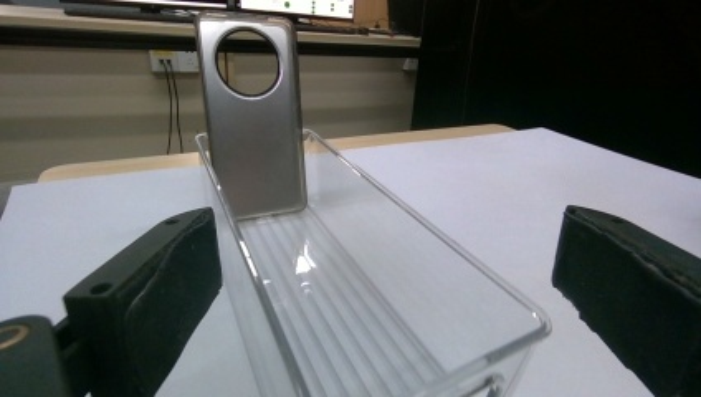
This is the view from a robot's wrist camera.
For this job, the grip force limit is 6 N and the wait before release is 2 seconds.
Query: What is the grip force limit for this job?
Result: The grip force limit is 6 N.
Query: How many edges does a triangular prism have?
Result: A triangular prism has nine edges.
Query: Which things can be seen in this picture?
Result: A grey phone case, a clear plastic bin, a white-topped table, black gripper fingers, a wall outlet with cables, and part of a lit screen are in view.
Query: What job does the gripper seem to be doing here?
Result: It seems to be putting a grey phone case into a clear bin or taking it out.
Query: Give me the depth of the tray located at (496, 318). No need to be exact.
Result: approximately 6in
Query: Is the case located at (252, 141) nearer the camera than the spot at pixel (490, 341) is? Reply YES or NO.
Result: NO
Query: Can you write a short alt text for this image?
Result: A grey phone case with a round hole stands upright at the far end of a clear plastic bin on a white tabletop.
